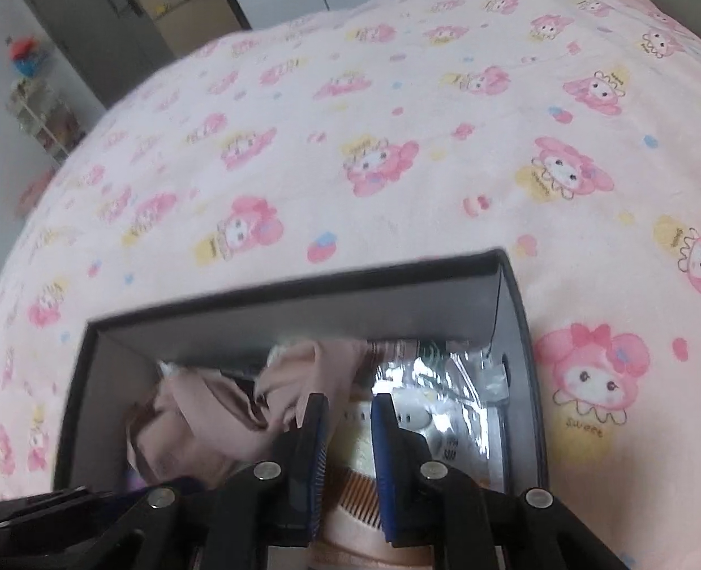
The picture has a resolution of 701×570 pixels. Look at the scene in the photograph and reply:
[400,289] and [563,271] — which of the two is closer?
[400,289]

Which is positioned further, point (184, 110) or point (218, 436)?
point (184, 110)

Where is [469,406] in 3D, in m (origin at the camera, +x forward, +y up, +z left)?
(0.174, -0.065, -0.065)

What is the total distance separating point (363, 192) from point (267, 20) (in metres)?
1.597

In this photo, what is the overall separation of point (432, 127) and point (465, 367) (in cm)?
27.2

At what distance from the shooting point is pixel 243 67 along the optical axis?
2.084 feet

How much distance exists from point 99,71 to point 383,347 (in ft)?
9.658

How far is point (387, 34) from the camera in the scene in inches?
21.31

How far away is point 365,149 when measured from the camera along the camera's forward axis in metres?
0.363

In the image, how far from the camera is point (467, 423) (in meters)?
0.168

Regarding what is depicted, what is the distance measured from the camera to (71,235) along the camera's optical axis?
48.5 cm

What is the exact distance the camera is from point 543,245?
0.239 meters

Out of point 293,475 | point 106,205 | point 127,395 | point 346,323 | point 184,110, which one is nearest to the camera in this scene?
point 293,475

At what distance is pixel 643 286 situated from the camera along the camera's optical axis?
0.191 metres

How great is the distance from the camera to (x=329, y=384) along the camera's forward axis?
174mm

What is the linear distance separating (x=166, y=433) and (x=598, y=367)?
0.284 meters

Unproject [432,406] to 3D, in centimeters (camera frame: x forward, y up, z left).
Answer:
(17.6, -6.5, -4.4)

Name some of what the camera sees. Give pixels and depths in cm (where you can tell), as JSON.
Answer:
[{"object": "grey door", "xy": [87, 11]}, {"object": "pink cartoon-print bedspread", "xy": [410, 152], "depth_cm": 33.8}]
